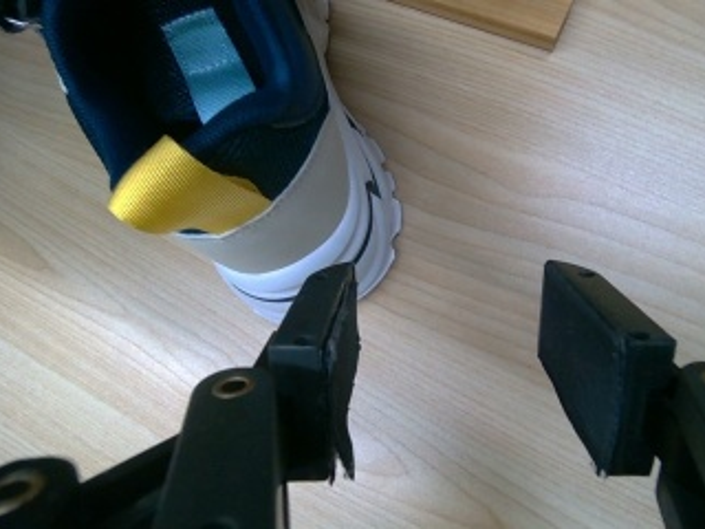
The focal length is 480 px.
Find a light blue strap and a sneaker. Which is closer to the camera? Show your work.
Light blue strap: at (205, 54), depth ≈ 16.4 cm
Sneaker: at (241, 159), depth ≈ 11.8 cm
Depths: 11.8 < 16.4
Closer: sneaker
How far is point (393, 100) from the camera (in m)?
0.216
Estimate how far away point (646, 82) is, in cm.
20.0
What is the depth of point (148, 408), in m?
0.207
